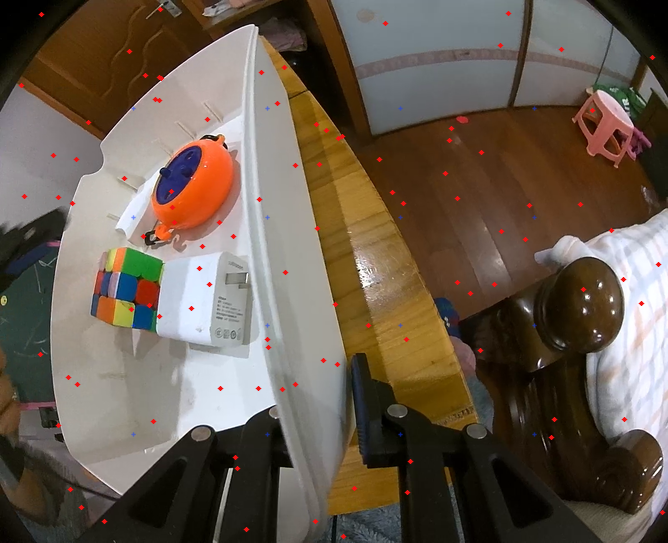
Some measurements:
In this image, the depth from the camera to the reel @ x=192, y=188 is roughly 5.7 in.
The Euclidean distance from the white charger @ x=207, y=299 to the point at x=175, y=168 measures 4.9 in.
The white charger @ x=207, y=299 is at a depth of 5.0 in.
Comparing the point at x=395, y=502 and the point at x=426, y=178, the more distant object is the point at x=426, y=178.
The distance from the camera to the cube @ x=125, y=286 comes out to 5.1 in.
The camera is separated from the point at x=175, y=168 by 6.2 in.
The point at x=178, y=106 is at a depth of 6.5 in.
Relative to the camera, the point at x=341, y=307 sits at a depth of 5.6 in.
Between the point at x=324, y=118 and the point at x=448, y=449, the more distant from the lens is the point at x=324, y=118.
